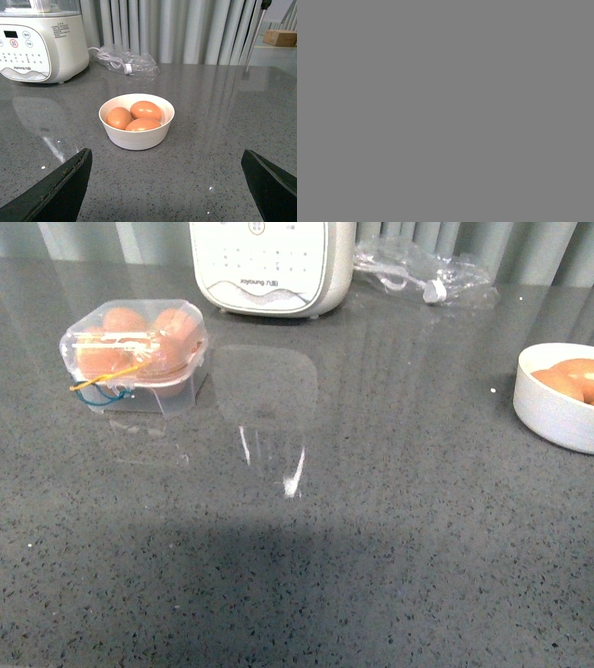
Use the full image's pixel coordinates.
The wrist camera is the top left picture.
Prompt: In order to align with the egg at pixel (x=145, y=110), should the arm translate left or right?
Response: left

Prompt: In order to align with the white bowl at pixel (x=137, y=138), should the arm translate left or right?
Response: left

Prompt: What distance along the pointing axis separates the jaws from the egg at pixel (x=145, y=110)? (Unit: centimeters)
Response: 19.8 centimeters

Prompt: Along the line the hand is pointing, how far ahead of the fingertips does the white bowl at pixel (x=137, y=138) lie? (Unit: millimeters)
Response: 126 millimeters

